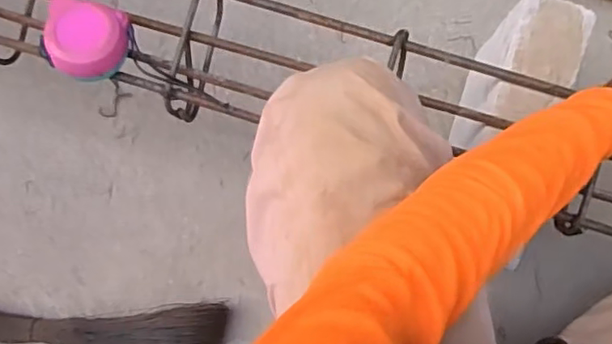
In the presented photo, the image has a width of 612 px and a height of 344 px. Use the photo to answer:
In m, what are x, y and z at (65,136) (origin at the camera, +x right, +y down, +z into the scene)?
(-0.332, -0.047, 0.819)

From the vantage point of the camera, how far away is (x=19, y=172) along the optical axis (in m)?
0.811

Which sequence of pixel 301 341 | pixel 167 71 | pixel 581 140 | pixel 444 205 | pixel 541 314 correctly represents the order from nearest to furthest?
pixel 301 341, pixel 444 205, pixel 581 140, pixel 167 71, pixel 541 314

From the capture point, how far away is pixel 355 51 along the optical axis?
841 mm

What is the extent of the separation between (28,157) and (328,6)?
45.9 centimetres

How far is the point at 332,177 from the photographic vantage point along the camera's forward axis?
0.457 meters

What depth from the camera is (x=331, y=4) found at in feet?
2.762

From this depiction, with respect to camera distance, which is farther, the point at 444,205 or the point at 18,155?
the point at 18,155

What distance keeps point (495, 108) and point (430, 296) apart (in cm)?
30.3

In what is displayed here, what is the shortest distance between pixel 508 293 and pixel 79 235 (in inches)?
22.96

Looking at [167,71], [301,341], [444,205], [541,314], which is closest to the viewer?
[301,341]

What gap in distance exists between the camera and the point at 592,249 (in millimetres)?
788

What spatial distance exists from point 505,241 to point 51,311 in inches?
25.20

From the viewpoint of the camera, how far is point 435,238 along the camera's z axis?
15.20 inches

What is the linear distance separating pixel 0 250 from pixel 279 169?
52.7 centimetres

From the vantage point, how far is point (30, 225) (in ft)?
2.648

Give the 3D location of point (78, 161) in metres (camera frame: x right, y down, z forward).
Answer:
(-0.312, -0.012, 0.813)

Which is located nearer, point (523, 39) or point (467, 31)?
point (523, 39)

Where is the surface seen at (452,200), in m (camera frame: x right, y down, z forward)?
(0.098, 0.021, 0.408)

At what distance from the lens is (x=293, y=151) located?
1.555 ft

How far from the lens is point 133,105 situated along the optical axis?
2.727 feet

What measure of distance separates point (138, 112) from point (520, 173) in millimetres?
552

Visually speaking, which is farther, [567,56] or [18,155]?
[18,155]
